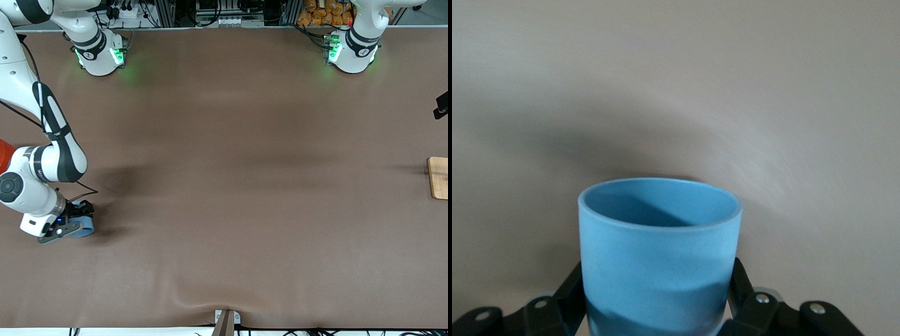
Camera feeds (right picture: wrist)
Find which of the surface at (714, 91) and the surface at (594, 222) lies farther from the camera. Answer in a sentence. The surface at (714, 91), it's more distant.
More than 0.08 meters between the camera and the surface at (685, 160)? Yes
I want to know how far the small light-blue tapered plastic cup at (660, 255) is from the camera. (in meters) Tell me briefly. Somewhere near 0.101 meters.
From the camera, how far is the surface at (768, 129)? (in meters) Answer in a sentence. That's 0.174 meters.
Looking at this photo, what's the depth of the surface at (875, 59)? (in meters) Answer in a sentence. That's 0.171 meters.
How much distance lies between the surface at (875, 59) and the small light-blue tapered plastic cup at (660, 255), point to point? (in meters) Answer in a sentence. My estimate is 0.182 meters.
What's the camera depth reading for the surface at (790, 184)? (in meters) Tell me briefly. Somewhere near 0.178 meters.
